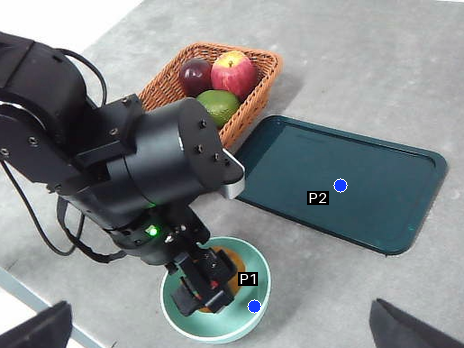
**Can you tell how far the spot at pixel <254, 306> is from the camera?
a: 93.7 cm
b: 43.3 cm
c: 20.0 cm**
b

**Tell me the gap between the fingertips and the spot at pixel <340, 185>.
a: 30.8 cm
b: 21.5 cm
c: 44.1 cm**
c

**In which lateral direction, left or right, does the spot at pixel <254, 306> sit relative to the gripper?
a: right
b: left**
a

